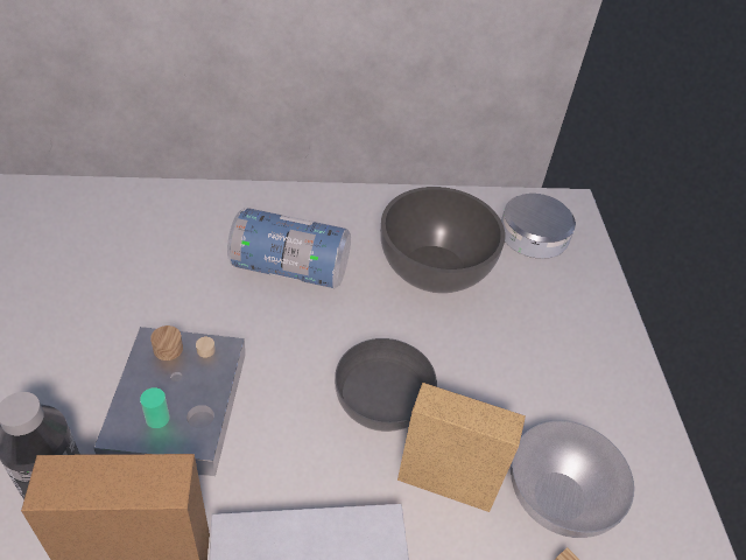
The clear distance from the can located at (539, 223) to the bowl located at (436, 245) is 4cm.
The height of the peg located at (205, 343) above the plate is 1cm.
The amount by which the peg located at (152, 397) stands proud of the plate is 3cm.
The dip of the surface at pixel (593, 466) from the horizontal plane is 46 deg.
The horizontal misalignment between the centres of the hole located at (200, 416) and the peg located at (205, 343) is 7cm.
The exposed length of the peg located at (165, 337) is 2cm.
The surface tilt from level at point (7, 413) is 0 deg.
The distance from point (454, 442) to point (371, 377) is 16cm.
